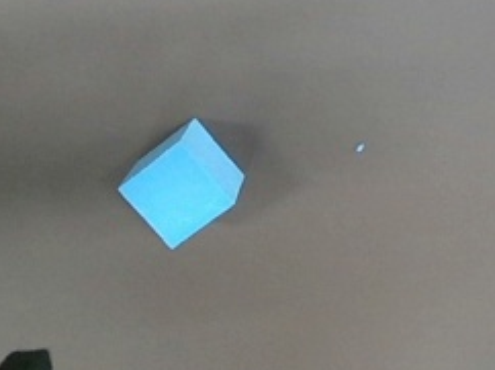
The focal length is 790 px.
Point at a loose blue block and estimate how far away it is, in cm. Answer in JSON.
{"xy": [183, 180], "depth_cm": 56.1}
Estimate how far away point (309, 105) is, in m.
0.61
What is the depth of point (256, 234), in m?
0.63
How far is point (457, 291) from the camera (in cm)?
64.1
